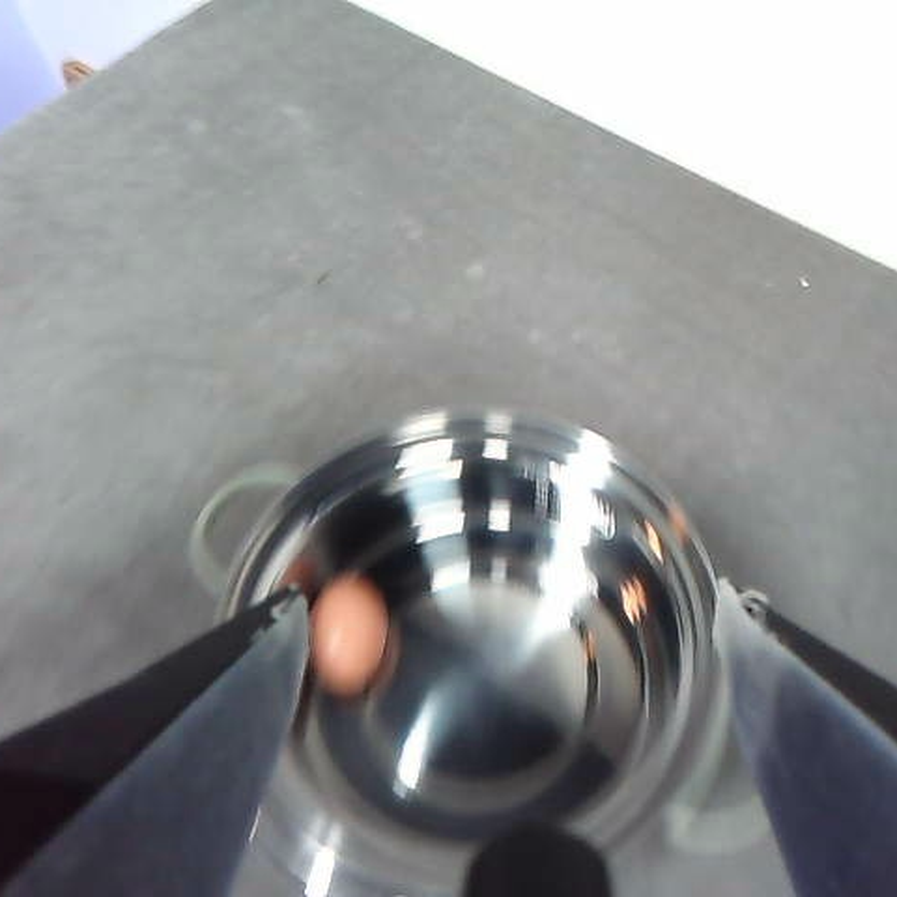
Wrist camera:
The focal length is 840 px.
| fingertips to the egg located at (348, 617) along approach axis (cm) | 24 |
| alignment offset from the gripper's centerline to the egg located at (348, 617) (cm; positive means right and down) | -9, 16 |
